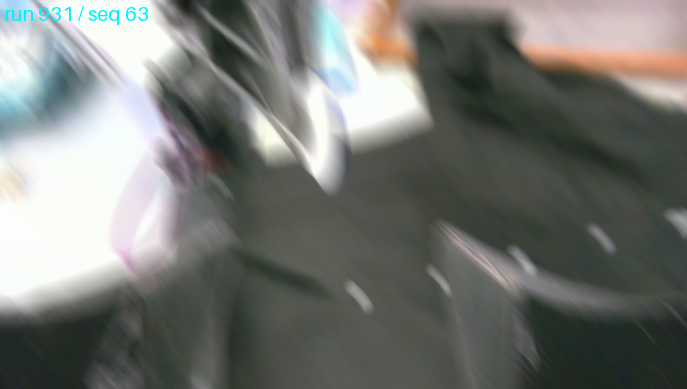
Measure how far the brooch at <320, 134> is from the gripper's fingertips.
4.4 centimetres.
